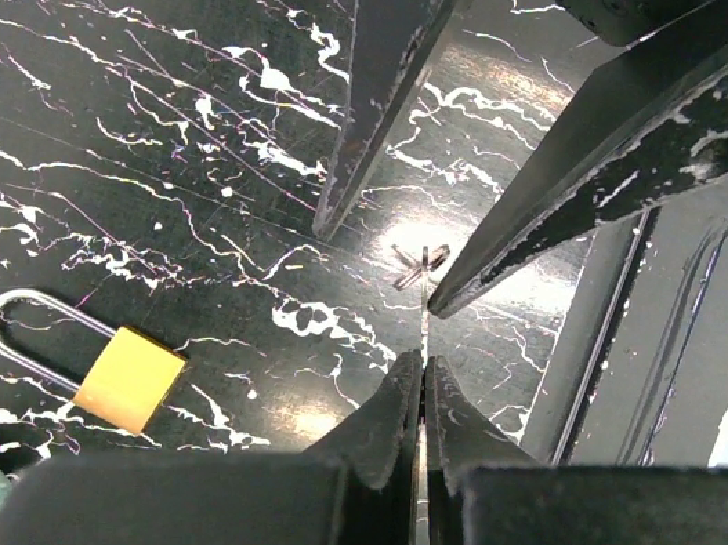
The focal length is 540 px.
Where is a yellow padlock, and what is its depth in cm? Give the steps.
Position in the image: (133, 373)
Opposite edges: (59, 385), (94, 319)
Span in pixels = sqrt((94 - 59)**2 + (385 - 319)**2) = 75 px
Real span ~ 4.6 cm
Distance from the camera = focal length * real span / span in pixels = 540 * 4.6 / 75 = 33.1 cm
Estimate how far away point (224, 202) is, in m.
0.353
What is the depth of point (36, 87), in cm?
32.6
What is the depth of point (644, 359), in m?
0.424
